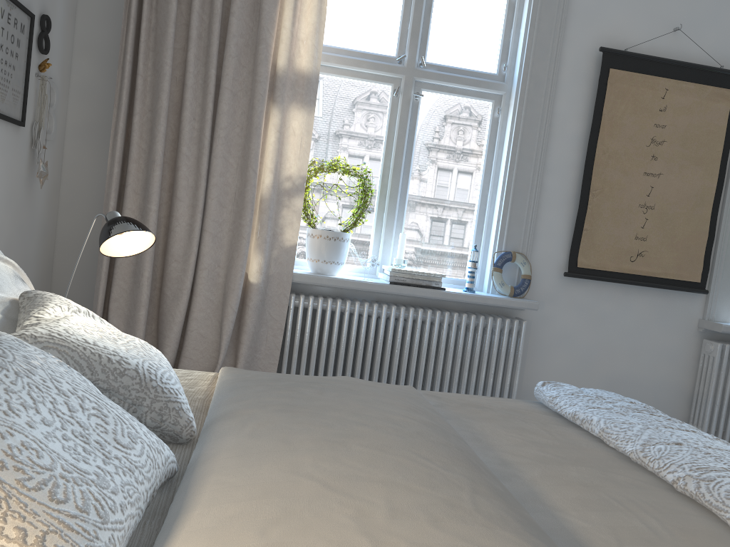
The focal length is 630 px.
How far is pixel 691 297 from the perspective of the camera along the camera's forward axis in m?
3.31

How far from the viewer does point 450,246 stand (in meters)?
3.26

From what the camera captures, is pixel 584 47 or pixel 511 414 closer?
pixel 511 414

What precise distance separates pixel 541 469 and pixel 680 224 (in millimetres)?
2477

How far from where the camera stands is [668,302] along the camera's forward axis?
3.30 m

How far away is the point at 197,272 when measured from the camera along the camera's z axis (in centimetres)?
271

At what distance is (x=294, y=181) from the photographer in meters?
2.79

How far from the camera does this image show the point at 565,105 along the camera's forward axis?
3135 millimetres

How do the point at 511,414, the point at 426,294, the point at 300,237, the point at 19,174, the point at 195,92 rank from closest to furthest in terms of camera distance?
the point at 511,414 < the point at 19,174 < the point at 195,92 < the point at 426,294 < the point at 300,237

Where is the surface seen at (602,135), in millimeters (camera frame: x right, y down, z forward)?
(1177, -740, 3129)

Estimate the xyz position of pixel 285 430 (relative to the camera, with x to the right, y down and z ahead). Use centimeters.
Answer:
(-14, 25, 107)

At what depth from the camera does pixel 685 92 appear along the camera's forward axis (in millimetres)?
3162

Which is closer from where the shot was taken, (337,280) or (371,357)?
(337,280)

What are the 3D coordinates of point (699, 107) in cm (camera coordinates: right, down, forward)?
(168, -90, 318)

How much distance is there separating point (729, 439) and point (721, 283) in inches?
32.0

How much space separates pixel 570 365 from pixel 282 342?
1.48 meters

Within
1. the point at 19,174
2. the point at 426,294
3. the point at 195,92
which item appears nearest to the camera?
the point at 19,174

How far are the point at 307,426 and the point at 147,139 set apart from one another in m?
1.97

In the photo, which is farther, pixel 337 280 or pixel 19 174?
pixel 337 280

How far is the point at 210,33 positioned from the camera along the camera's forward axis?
2.67 metres

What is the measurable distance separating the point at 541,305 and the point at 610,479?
209cm

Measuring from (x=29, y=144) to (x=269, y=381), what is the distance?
168 cm

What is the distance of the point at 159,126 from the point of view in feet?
8.59
